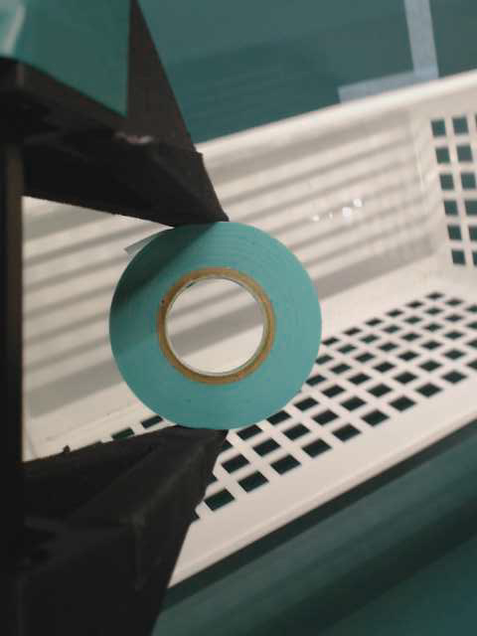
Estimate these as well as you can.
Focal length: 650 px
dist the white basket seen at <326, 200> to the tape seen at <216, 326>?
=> 99 millimeters
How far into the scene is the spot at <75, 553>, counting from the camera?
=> 83 millimeters
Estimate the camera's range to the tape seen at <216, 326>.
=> 353 millimeters
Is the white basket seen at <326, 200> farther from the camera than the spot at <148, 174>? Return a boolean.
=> true
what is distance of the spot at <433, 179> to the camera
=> 393 millimeters
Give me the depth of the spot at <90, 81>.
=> 80 millimeters
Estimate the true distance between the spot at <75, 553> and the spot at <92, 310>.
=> 246 millimeters
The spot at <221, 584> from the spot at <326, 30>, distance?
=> 313 millimeters
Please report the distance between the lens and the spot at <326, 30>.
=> 358 millimeters
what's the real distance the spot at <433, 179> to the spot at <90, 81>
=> 347 millimeters
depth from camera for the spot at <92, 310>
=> 322 millimeters
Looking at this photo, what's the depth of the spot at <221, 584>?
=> 357 millimeters
